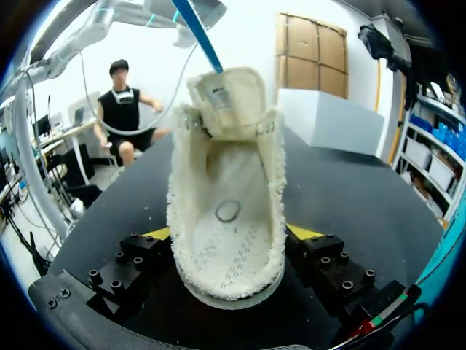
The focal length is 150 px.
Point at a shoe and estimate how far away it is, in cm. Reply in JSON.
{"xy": [229, 197], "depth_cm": 15.5}
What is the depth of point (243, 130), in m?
0.168
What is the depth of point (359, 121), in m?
0.307
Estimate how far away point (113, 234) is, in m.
0.112
